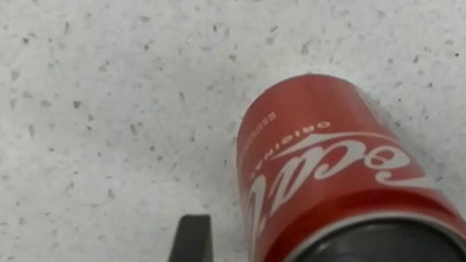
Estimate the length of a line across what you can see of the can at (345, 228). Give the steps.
Physical size ≈ 5.2 cm
Endpoints: (249, 242), (459, 213)
Size in pixels = √((459 - 249)² + (242 - 213)²) = 212 px
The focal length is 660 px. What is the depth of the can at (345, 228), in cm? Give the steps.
Distance = focal length · physical size / size in pixels = 660 · 5.2 / 212 = 16.2 cm
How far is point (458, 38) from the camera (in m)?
0.236
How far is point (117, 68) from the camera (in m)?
0.229
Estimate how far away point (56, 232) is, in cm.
25.2
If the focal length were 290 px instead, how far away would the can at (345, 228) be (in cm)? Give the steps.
Distance = focal length · physical size / size in pixels = 290 · 5.2 / 212 = 7.1 cm
